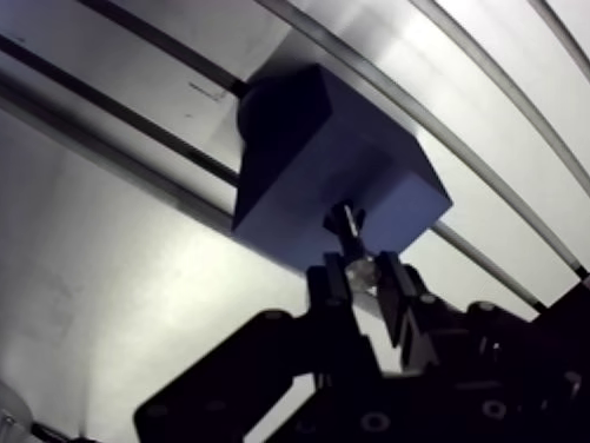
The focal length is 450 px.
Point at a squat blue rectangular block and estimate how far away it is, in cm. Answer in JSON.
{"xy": [325, 165], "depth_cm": 18.8}
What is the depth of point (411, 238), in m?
0.211
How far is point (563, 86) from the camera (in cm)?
23.0
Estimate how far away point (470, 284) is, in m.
0.328
